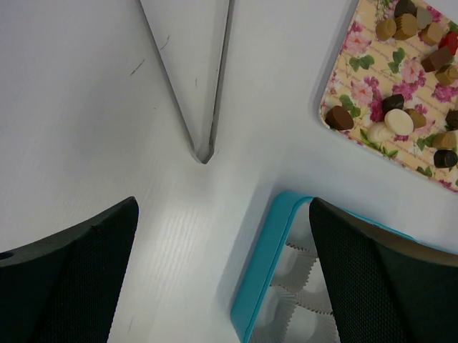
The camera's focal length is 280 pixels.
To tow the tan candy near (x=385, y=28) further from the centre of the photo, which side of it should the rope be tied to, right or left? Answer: right
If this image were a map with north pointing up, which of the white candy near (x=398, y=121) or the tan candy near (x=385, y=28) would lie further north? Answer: the tan candy
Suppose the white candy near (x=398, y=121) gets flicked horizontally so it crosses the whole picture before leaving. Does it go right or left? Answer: left
